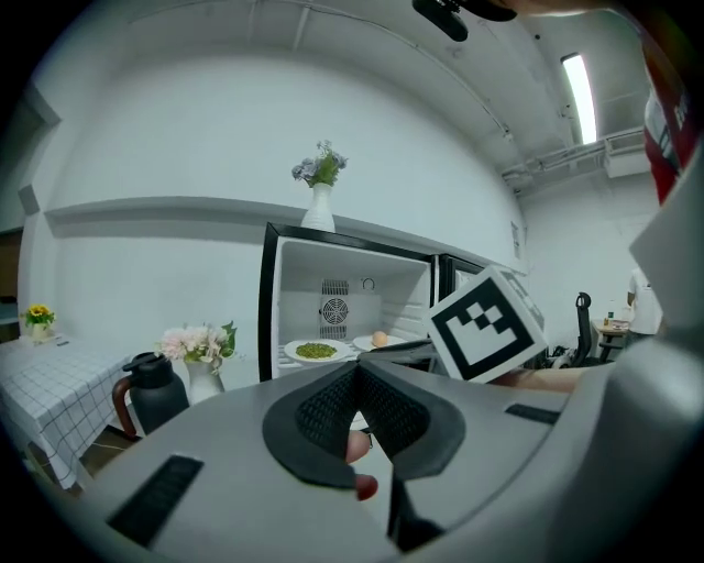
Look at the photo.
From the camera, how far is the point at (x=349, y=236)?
It's about 12.6 in away.
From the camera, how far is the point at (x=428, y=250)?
It's about 44.6 in away.
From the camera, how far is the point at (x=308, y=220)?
It's about 17.1 in away.
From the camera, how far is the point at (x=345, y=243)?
It's about 12.4 in away.
